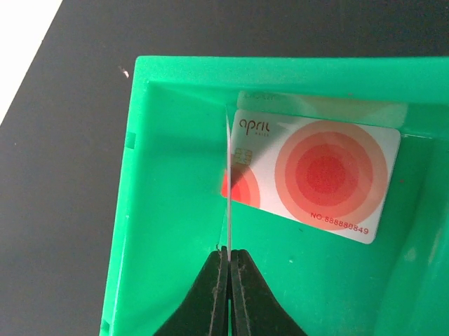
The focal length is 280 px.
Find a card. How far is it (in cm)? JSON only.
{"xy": [317, 173], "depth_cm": 13.9}
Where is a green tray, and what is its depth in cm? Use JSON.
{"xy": [340, 286], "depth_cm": 14.1}
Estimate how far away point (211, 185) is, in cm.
16.0
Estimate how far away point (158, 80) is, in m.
0.107
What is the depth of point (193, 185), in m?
0.146
